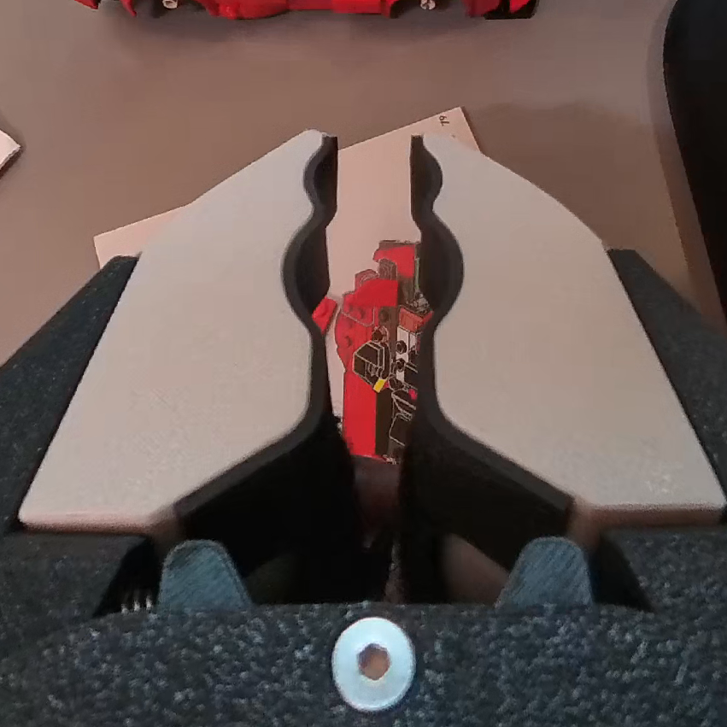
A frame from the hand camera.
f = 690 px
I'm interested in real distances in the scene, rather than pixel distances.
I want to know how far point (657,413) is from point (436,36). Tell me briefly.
It comes to 18.5 centimetres.
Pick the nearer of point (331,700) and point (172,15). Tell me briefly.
That's point (331,700).
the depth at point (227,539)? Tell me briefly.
Roughly 7.5 centimetres from the viewpoint.
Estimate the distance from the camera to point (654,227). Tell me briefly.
About 20.8 centimetres.
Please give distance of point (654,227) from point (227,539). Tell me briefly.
It comes to 18.0 centimetres.
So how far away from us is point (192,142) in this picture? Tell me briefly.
22.1 centimetres from the camera.
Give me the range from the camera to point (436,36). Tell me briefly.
Roughly 21.8 centimetres.
